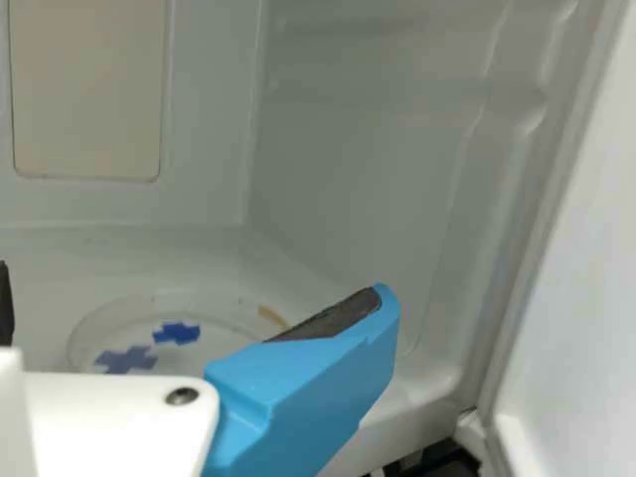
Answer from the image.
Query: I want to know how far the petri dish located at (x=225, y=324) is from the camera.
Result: 23.6cm.
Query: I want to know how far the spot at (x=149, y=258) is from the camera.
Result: 34.3cm.
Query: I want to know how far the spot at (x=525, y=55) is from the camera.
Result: 19.4cm.
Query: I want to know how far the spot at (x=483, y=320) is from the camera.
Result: 22.2cm.
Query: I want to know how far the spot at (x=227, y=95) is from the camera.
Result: 38.6cm.
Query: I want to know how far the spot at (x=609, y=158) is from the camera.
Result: 15.7cm.
